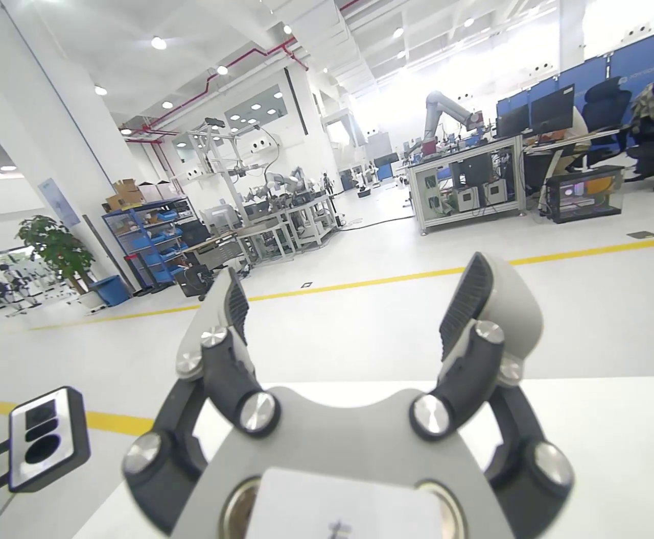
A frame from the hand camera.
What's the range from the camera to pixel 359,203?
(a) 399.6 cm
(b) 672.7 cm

(b)

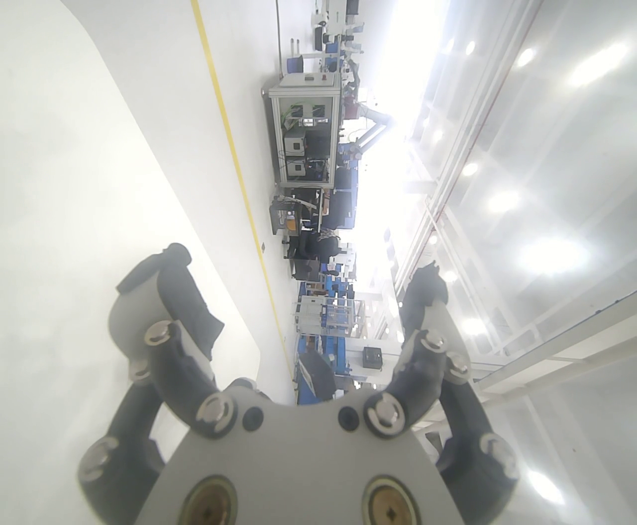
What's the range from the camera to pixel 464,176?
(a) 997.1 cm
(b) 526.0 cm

(b)

